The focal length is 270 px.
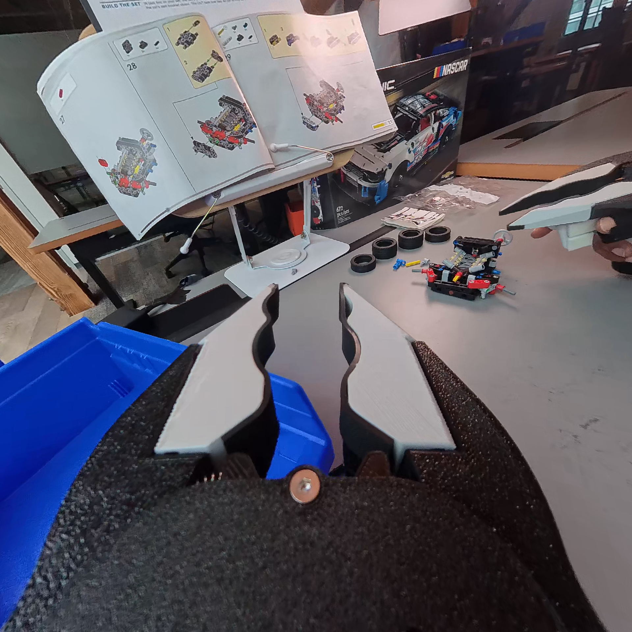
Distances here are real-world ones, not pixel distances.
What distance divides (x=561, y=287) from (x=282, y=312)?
36.5cm

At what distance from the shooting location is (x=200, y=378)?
0.080m

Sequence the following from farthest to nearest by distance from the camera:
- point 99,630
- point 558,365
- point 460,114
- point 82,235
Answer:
point 82,235 > point 460,114 > point 558,365 > point 99,630

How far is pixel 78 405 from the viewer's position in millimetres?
290

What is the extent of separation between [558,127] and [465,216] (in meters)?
0.635

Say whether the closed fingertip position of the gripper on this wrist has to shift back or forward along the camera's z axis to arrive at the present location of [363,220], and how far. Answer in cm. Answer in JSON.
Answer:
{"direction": "forward", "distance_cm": 47.5}

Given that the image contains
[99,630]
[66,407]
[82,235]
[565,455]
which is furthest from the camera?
[82,235]

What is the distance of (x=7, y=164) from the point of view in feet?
7.975

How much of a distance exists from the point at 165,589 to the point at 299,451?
7.33 inches

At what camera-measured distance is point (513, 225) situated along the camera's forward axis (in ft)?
0.961

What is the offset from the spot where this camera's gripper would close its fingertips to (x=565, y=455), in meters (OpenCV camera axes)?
(0.184, 0.117, 0.043)

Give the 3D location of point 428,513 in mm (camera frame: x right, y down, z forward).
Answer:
(20, 36, 48)

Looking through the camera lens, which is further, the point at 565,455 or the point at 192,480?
the point at 565,455

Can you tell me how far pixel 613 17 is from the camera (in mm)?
2802

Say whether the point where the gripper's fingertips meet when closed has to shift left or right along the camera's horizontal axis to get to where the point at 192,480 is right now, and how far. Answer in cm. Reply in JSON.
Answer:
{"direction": "left", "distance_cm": 2.6}

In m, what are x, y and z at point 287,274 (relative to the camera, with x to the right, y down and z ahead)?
(-0.051, -0.076, 0.485)

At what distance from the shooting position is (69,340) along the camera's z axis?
278mm

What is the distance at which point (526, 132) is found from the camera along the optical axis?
84.5 centimetres

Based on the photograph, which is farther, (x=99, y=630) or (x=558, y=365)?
(x=558, y=365)

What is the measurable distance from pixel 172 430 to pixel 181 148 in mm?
391

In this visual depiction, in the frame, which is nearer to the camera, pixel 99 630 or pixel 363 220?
pixel 99 630

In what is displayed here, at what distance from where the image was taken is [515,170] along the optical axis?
0.630m

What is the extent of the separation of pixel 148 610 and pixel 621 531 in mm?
258

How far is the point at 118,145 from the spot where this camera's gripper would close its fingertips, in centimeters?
36.6

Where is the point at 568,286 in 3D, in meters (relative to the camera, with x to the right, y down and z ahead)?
(0.314, -0.037, 0.329)

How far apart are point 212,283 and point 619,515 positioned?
1.858 feet

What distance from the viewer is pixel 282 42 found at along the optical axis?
384 millimetres
